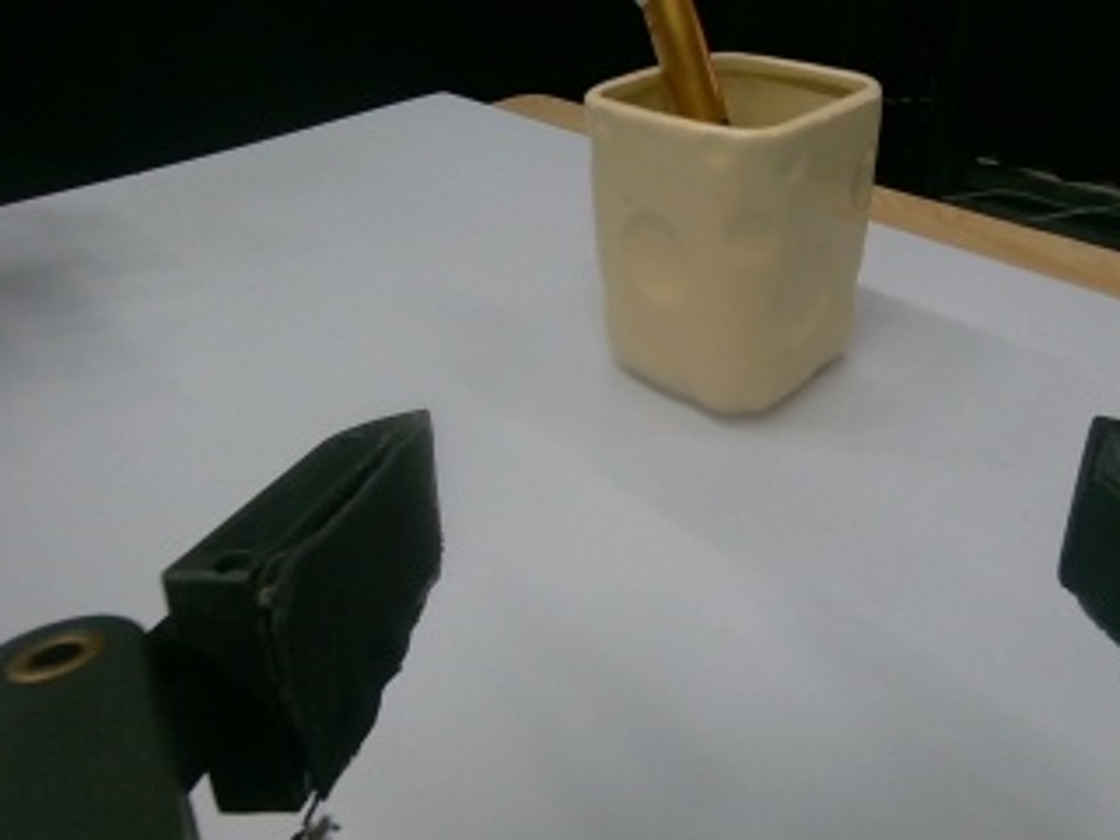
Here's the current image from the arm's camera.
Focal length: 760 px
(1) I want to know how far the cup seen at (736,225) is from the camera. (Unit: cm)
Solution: approximately 23.6 cm
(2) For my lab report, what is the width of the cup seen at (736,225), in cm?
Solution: approximately 9.9 cm
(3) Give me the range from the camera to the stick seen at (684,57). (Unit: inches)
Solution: approximately 10.5 in
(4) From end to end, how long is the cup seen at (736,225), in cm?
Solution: approximately 14.0 cm
